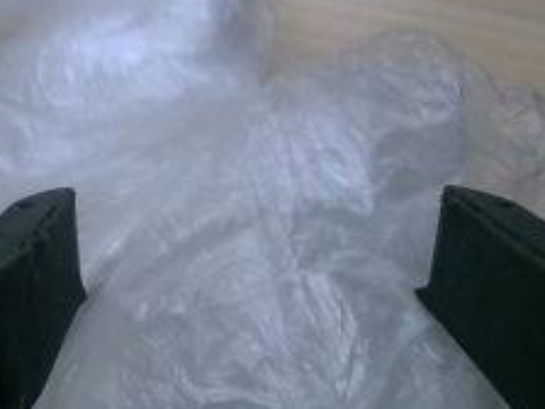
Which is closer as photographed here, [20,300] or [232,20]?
[20,300]

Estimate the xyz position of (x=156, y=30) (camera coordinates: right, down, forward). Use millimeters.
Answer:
(-32, -48, 143)

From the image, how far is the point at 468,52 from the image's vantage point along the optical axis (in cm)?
20.5

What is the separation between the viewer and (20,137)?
5.69 inches

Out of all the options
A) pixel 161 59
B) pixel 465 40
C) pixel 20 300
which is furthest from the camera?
pixel 465 40

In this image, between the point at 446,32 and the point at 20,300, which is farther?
the point at 446,32

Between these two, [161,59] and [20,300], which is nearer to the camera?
[20,300]

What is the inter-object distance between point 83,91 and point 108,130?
0.013 m

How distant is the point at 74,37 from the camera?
144 millimetres

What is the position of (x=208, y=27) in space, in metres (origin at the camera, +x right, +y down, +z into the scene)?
(-0.018, -0.049, 0.143)

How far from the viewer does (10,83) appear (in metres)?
0.141

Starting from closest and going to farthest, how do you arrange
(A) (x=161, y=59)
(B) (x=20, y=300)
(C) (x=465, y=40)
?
(B) (x=20, y=300) < (A) (x=161, y=59) < (C) (x=465, y=40)

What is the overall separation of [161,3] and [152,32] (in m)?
0.011

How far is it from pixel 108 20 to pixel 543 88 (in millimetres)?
153

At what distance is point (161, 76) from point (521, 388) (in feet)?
0.352

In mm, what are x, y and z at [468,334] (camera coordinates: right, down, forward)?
(32, 21, 93)

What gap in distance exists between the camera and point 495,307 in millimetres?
86

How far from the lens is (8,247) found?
0.071 meters

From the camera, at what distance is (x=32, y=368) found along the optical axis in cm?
7.5

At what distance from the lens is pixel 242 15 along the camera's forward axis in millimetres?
153

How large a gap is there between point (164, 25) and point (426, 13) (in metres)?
0.117

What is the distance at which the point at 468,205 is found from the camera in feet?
0.307
